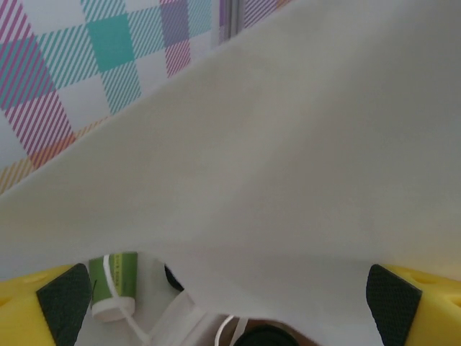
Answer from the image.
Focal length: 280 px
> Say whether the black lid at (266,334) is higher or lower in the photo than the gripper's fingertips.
Lower
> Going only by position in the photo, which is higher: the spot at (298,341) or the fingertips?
The fingertips
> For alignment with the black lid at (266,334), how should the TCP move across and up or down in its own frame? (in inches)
Right 1.8 inches, down 9.3 inches
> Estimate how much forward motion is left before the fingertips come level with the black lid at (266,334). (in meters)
0.141 meters
